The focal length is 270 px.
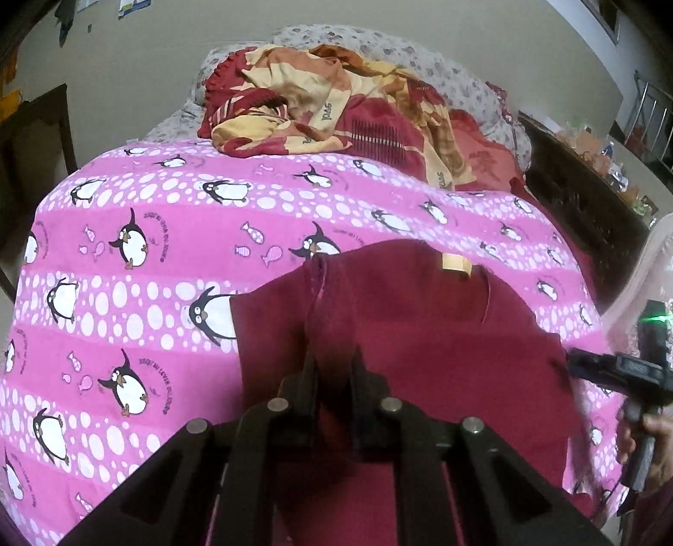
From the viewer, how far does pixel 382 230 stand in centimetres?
29.0

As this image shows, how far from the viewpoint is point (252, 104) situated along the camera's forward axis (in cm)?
42.7

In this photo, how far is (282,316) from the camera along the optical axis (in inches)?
7.96

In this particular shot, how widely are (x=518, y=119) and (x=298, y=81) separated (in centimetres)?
123.9

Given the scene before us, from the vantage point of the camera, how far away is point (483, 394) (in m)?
0.17

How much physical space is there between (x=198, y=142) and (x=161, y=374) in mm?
390

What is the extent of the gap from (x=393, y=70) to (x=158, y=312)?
0.85m

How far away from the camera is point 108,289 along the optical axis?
0.613 feet

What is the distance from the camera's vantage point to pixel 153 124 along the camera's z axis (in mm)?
905

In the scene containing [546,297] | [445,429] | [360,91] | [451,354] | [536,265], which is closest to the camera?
[445,429]

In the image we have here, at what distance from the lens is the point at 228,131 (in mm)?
361

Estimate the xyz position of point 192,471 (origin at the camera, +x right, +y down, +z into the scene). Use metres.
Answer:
(-0.037, 0.050, 0.045)

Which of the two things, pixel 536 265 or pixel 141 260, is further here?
pixel 536 265

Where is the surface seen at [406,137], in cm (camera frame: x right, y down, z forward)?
(18.9, -36.7, 63.0)

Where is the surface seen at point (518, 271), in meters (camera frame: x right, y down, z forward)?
(0.298, -0.005, 0.358)

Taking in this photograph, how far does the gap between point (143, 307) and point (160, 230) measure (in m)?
0.07

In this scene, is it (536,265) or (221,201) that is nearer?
(221,201)

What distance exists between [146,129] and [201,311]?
131.5 cm

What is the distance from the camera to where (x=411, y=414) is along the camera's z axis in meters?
0.07

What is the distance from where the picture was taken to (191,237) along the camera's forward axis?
21.5 cm

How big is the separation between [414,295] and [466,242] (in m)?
0.19

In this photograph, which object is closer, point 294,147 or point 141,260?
point 141,260

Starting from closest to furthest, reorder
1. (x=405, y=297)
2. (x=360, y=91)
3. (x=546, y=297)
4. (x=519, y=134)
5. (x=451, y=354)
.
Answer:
(x=451, y=354), (x=405, y=297), (x=546, y=297), (x=360, y=91), (x=519, y=134)
